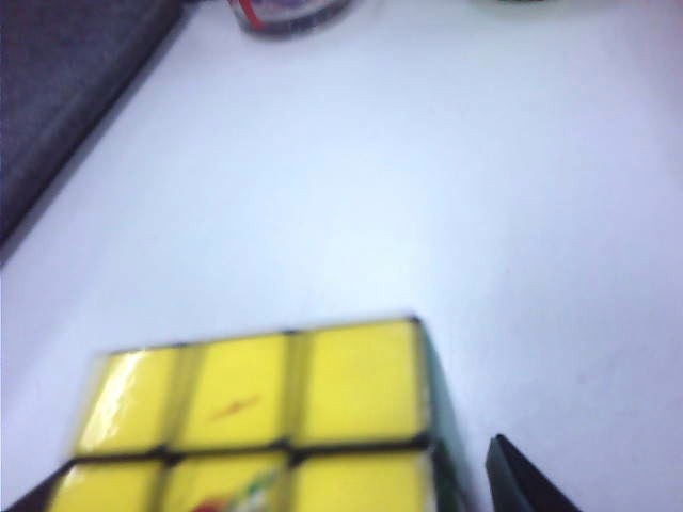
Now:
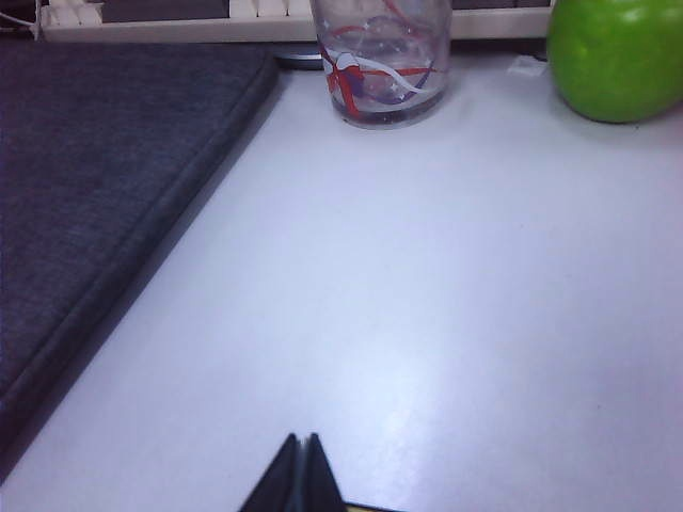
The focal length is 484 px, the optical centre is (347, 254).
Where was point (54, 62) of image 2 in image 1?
out of view
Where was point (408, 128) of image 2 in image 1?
[318, 36]
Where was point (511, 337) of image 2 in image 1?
[424, 217]
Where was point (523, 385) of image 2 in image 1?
[436, 261]
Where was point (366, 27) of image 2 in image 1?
out of view
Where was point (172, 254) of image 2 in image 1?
[63, 190]
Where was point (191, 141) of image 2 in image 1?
[79, 72]
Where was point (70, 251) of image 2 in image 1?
out of view
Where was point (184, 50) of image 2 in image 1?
out of view
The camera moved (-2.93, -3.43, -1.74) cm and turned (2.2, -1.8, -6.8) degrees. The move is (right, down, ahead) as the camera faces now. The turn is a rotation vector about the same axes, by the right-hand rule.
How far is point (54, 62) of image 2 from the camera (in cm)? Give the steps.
Same point in image 1: out of view, so can't triangulate
Depth ≈ 36.7 cm
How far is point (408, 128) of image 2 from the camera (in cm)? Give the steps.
Same point in image 1: (318, 36)
Lens distortion: small
Corrected for the turn = (318, 36) rotated by (-2.2, 1.8, 6.8) degrees = (358, 57)
Parallax in y = 57 − 128 = -71 px
Pixels from centre = 57 − 254 = -197 px
Depth = (focal length × move down − pixels from centre × move ahead) ÷ parallax = (484 × (-3.43) − (-197) × (-1.74)) ÷ (-71) = (-1660.12 − 342.78) ÷ (-71) = -2002.9 ÷ (-71) = 28.2 cm
